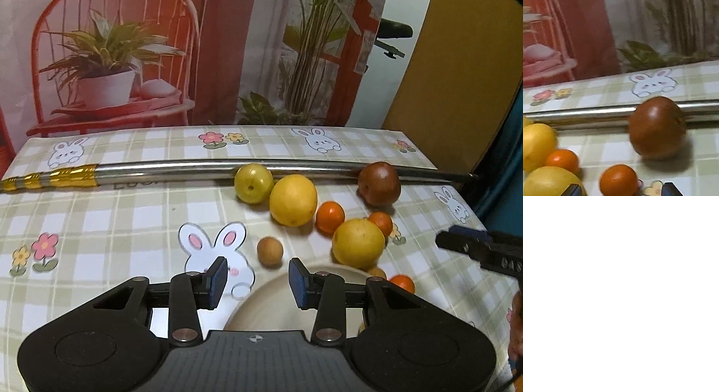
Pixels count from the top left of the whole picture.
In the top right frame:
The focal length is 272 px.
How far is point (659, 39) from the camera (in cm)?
63.7
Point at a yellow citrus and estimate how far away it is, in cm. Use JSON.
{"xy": [550, 186], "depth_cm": 22.6}
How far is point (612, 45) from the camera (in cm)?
65.9
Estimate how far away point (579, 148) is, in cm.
33.6
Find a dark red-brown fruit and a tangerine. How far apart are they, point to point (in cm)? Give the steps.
Dark red-brown fruit: pixel (658, 131), depth ≈ 25.8 cm
Tangerine: pixel (618, 183), depth ≈ 24.3 cm
Difference across the image ≈ 5.9 cm
Depth difference = 25.8 − 24.3 = 1.5 cm
Total distance = √(difference across the image² + depth difference²) = √(5.9² + 1.5²) = 6.1 cm
